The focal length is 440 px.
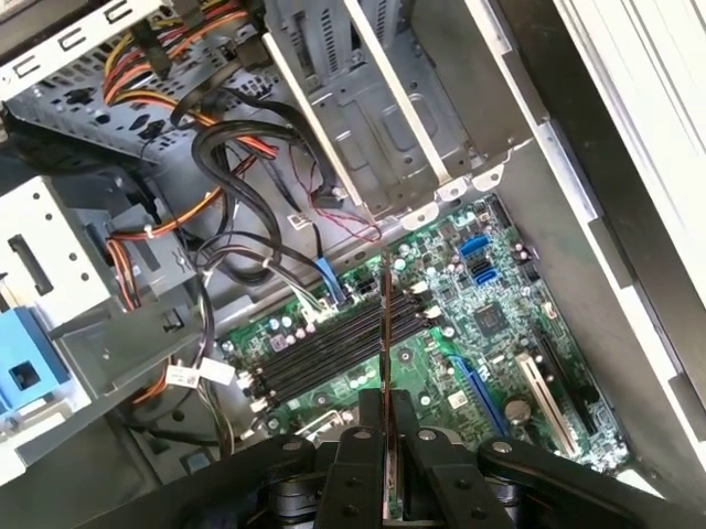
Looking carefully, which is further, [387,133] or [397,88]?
[387,133]

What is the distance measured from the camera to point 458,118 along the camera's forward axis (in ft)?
1.10

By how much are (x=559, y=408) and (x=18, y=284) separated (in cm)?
36.2

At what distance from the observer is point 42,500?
0.888 ft

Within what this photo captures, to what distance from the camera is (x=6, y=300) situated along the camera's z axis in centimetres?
19.4

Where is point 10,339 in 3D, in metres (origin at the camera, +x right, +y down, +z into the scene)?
(-0.148, 0.031, 0.186)

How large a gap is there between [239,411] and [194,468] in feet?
0.21

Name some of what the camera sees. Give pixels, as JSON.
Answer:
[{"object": "loose black cables", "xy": [213, 162]}]

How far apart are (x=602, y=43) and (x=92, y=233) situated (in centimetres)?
40.0

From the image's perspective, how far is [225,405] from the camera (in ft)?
1.17

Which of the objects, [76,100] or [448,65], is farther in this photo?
[448,65]

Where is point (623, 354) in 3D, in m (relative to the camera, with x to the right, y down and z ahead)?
(0.171, 0.054, 0.273)

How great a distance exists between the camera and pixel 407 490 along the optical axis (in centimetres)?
11.0

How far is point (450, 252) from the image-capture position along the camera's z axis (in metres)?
0.33

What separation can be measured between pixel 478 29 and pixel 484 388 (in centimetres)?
25.1

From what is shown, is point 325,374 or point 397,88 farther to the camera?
point 325,374

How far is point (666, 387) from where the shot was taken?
18.6 centimetres

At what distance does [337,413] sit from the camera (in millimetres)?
345
